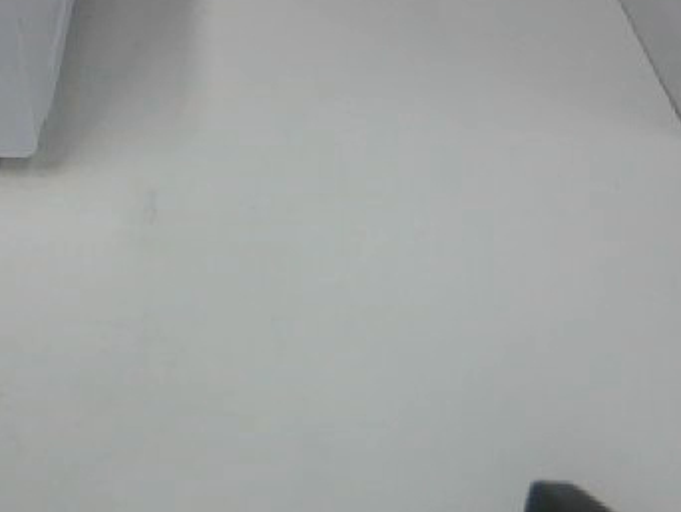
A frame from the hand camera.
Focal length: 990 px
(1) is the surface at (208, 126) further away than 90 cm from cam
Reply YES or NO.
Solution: NO
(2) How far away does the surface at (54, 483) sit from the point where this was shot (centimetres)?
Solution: 38.1 cm
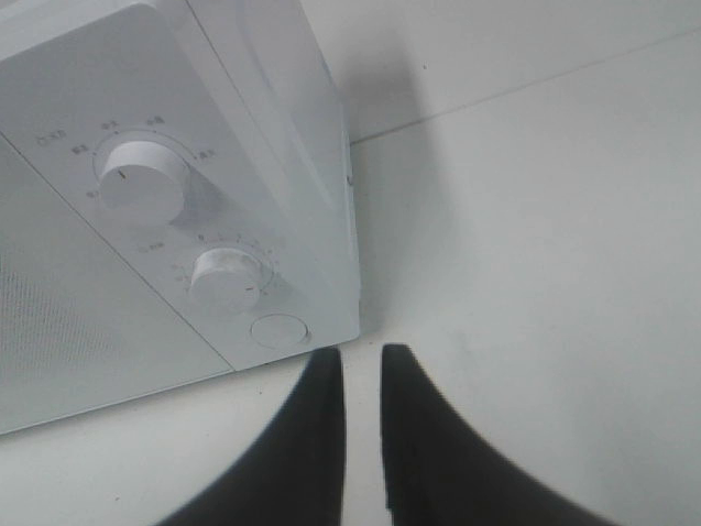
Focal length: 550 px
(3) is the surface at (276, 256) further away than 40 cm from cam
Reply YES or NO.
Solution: NO
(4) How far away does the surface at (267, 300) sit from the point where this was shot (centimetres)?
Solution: 32.2 cm
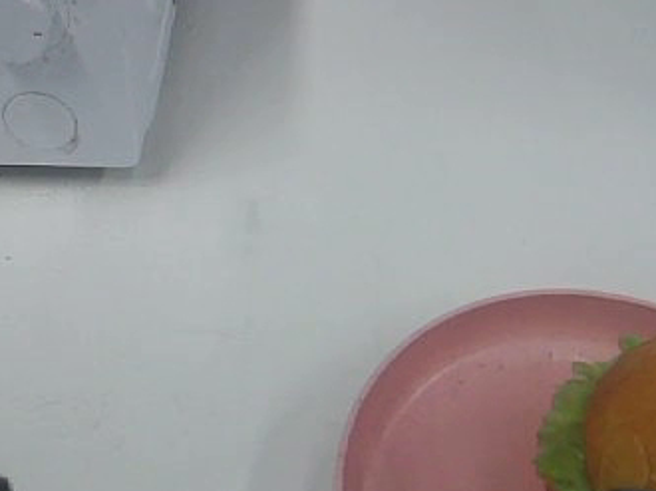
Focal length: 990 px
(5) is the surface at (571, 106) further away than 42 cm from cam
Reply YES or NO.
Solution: YES
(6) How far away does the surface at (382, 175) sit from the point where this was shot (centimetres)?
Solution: 53.5 cm
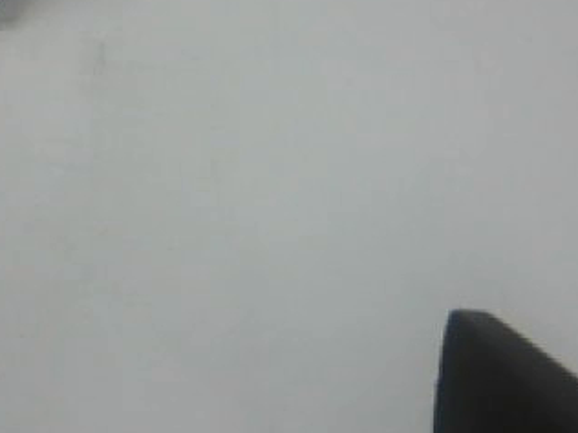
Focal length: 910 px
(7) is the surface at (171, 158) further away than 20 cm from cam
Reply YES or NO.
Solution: YES
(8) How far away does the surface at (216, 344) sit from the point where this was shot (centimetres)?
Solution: 38.9 cm
